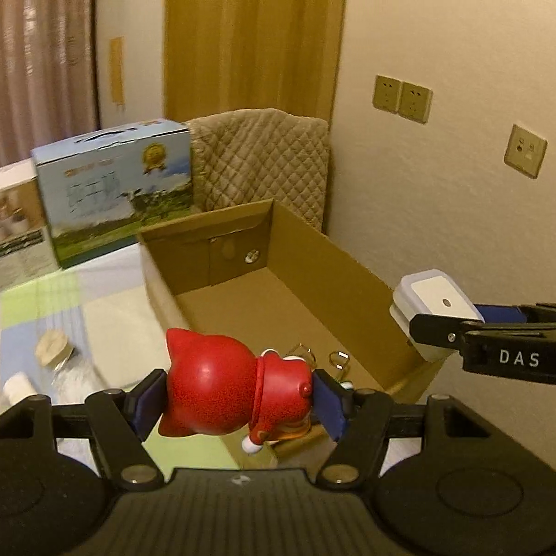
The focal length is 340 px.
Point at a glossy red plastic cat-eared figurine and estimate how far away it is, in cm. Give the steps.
Position in the image: (221, 387)
Edges: (167, 382), (310, 406)
Apparent size = sqrt((310 - 167)**2 + (406 - 382)**2) = 145 px
Real size ~ 5.8 cm
Depth = focal length * real size / apparent size = 340 * 5.8 / 145 = 13.6 cm
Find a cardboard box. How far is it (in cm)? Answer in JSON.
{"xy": [106, 184], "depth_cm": 51.8}
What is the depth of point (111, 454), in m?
0.066
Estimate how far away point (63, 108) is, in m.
1.169
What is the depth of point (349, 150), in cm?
88.4
